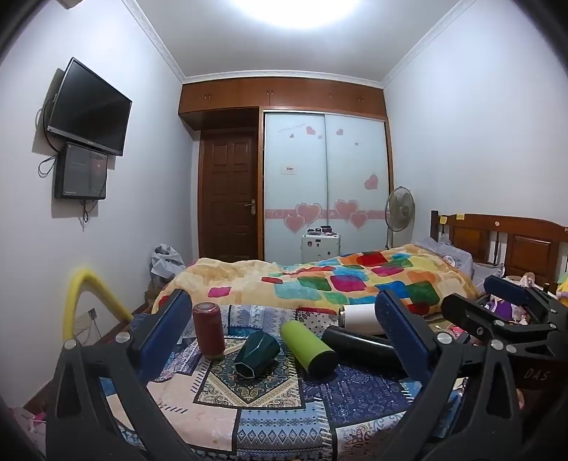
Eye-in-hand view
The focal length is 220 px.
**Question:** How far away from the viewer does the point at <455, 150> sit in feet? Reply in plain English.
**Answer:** Around 4.1 feet.

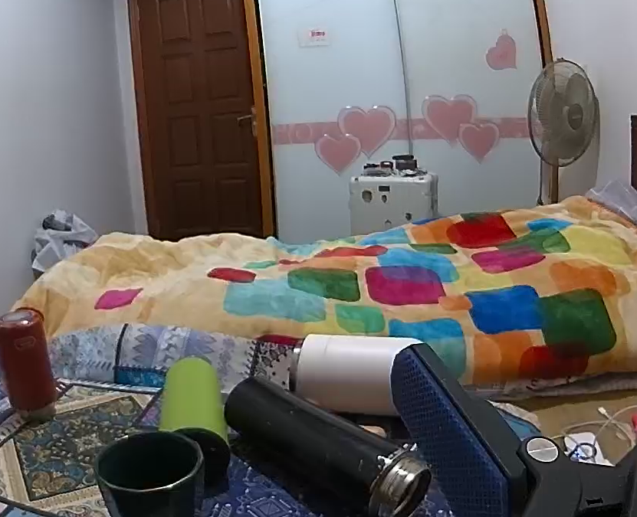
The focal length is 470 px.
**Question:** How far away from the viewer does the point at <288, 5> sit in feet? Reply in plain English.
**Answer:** Around 6.9 feet.

